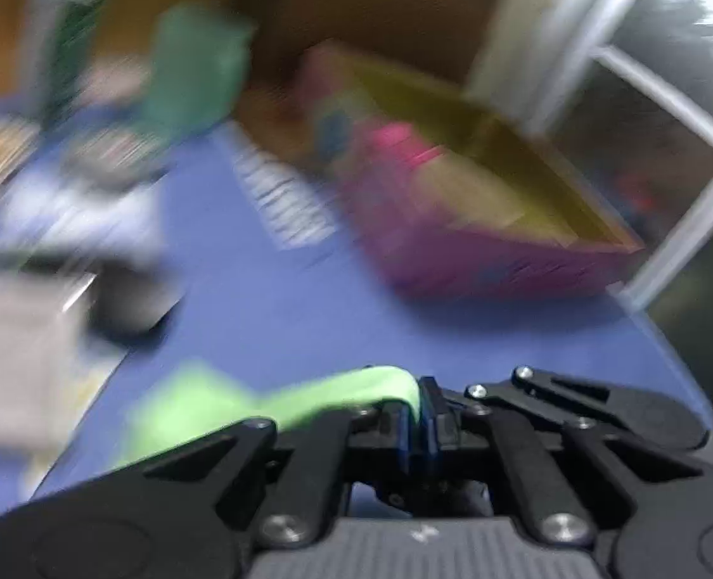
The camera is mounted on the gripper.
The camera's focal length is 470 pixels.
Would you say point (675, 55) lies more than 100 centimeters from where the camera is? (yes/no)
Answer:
no
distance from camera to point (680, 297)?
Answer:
51.7 centimeters
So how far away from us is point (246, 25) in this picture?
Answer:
40.8 centimeters
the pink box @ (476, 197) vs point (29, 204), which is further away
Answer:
the pink box @ (476, 197)
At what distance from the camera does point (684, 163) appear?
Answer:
51.6 centimeters
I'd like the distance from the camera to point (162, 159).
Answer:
32.3 centimeters
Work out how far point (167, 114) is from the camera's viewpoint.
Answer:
35.1 centimeters
